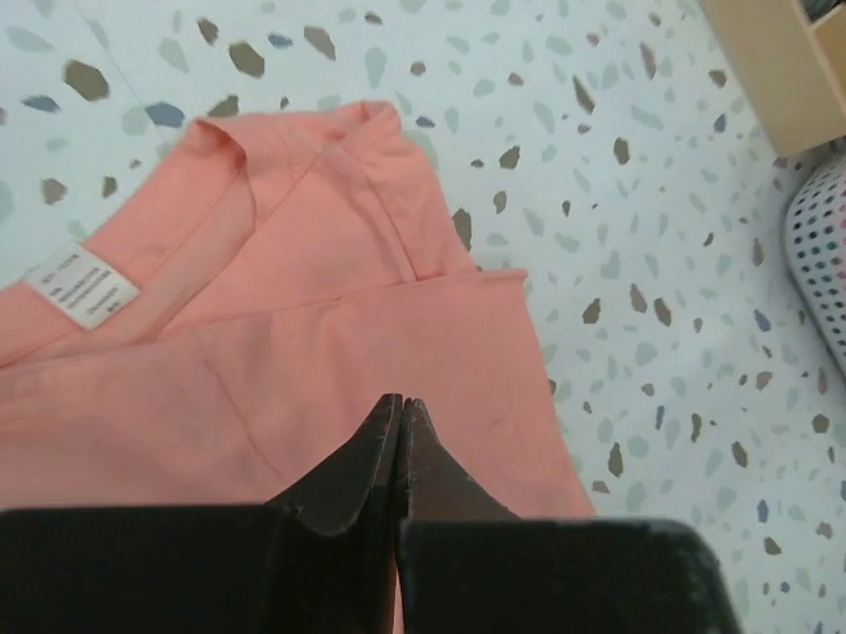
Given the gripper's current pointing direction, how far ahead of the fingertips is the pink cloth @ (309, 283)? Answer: 10.2cm.
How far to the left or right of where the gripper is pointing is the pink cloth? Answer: Left: 5.1cm.
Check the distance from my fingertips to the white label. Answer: 16.1cm.
